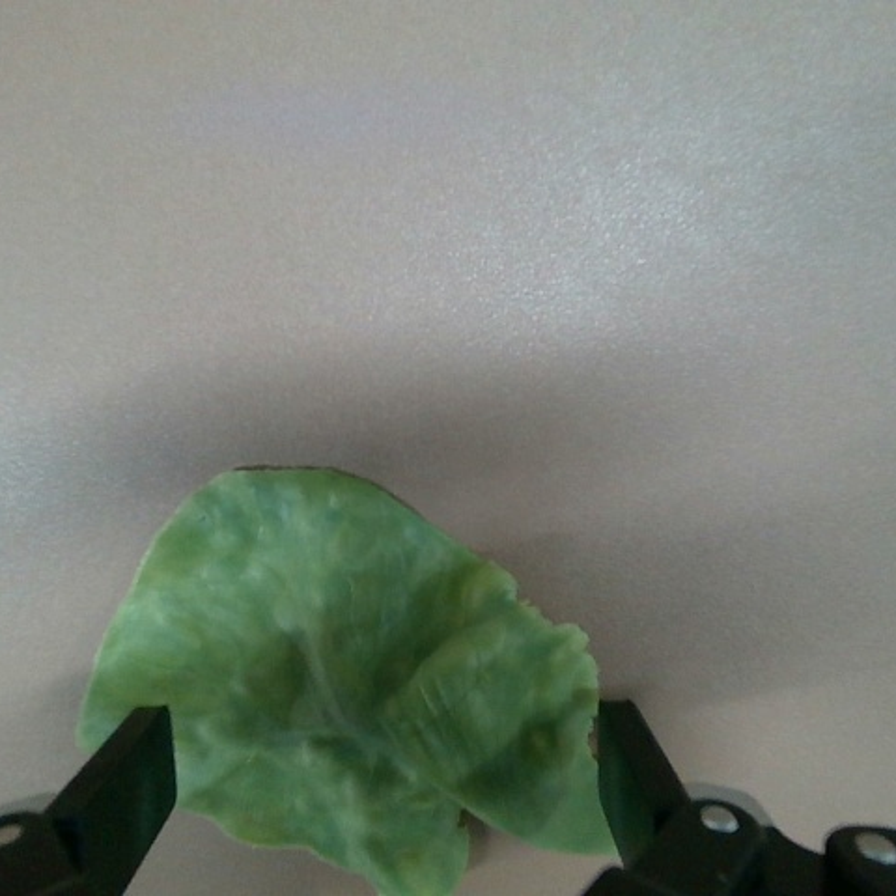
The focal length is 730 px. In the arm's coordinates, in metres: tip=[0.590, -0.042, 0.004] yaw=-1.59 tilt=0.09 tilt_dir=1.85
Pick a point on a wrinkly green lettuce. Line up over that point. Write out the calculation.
Wrinkly green lettuce: pixel (340, 693)
Spot straight below the gripper: (388, 713)
Gap right in the picture ≈ -0.010 m
Gap up in the picture ≈ 0.006 m
Picture right, in the arm's axes = (cos(yaw), sin(yaw)) = (cos(-1.59), sin(-1.59)) = (-0.019, -1.000)
Picture up, in the arm's axes = (-sin(yaw), cos(yaw)) = (1.000, -0.019)
Move = gap right × picture right + gap up × picture up = -0.010 × (-0.019, -1.000) + 0.006 × (1.000, -0.019) = (0.006, 0.010) m
New position = tip + move = (0.590, -0.042) + (0.006, 0.010) = (0.596, -0.032) m
Length of the move = √(0.006² + 0.010²) = 0.012 m
Lined up before the move (within 0.02 m)? 0.012 < 0.02, so yes
